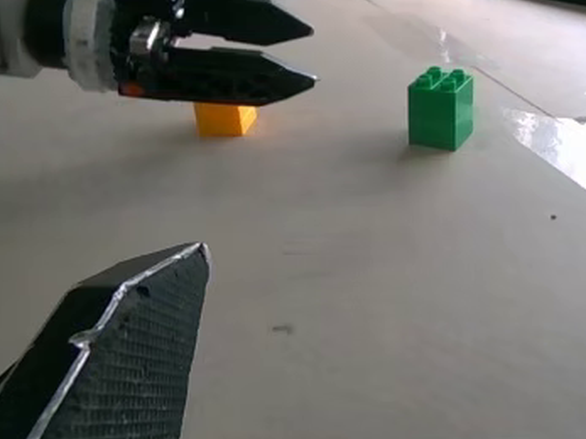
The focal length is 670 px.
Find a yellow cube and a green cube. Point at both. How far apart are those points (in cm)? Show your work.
Yellow cube: at (217, 120), depth ≈ 42.2 cm
Green cube: at (441, 95), depth ≈ 37.8 cm
Offset across the image ≈ 13.8 cm
Depth offset = 42.2 - 37.8 = 4.4 cm
Total distance = √(offset across the image² + depth offset²) = √(13.8² + 4.4²) = 14.5 cm
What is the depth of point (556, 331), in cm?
25.2
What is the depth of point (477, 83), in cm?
48.2
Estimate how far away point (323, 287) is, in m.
0.286
